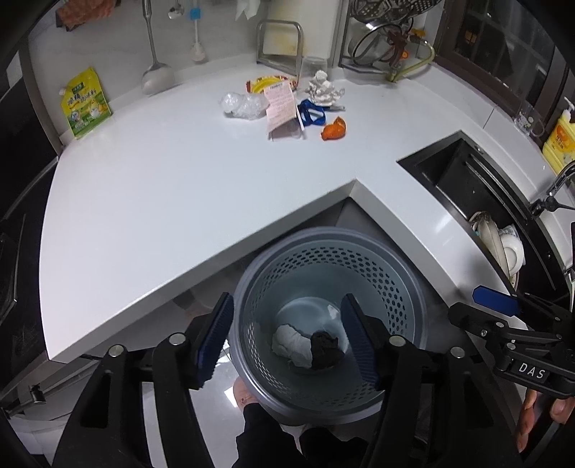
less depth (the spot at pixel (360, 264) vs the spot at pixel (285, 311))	The spot at pixel (360, 264).
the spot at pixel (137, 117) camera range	35.9 centimeters.
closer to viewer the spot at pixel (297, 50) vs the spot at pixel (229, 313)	The spot at pixel (229, 313).
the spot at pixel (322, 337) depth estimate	45.1 centimeters.
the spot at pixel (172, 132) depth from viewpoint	31.5 centimeters.
